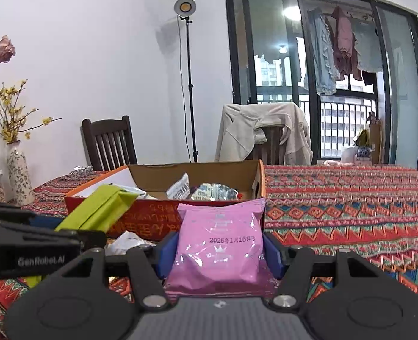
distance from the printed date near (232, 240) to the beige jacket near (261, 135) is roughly 3.7 feet
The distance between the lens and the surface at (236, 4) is 5.9 feet.
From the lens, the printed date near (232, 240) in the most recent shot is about 0.4 feet away.
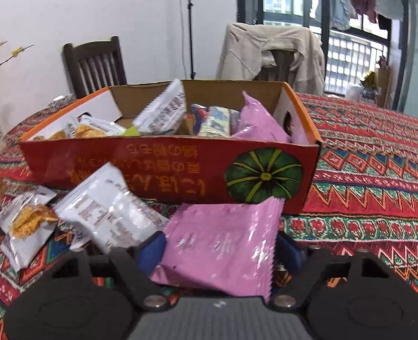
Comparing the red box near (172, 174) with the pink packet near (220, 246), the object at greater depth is the red box.
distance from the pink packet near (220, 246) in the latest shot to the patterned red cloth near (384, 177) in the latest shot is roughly 0.8 feet
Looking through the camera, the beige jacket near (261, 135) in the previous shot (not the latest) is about 4.0 feet away.
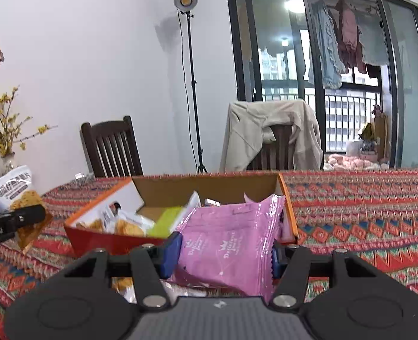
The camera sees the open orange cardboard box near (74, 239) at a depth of 0.9 feet.
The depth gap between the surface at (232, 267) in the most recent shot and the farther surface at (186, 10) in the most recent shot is 4.3 feet.
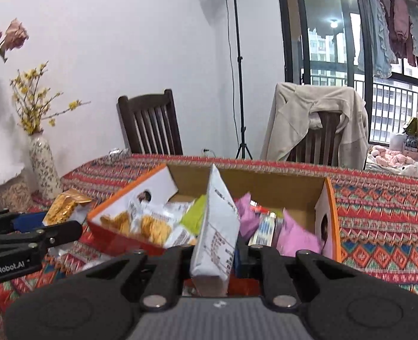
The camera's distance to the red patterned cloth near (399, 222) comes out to 1.0 feet.
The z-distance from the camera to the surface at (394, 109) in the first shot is 5.5 feet.
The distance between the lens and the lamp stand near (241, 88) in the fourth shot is 5.4 feet.
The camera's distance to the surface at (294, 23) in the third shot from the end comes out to 5.1 feet.
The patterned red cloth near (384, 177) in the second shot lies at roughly 0.7 feet from the camera.
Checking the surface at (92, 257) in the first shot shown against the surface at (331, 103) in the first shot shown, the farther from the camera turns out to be the surface at (331, 103) in the first shot shown.
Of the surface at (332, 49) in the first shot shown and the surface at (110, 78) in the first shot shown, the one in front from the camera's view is the surface at (110, 78) in the first shot shown.
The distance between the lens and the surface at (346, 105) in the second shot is 1.6 feet.
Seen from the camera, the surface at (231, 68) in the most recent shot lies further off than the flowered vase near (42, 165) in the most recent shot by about 3.7 feet.
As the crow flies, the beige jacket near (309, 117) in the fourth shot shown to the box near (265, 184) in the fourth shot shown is 2.6 feet.
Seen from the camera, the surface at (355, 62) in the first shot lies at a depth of 7.8 feet.
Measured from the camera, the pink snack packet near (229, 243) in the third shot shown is 0.4 feet away.
